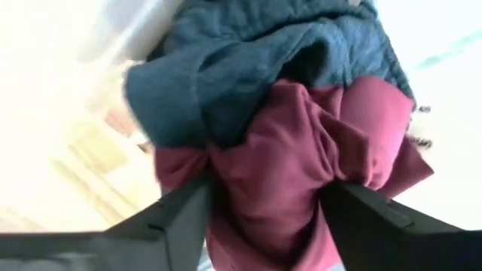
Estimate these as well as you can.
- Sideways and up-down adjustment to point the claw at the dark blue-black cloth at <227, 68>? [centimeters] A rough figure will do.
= left 2, then up 5
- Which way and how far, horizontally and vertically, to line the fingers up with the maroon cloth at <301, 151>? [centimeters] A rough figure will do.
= right 1, then up 2
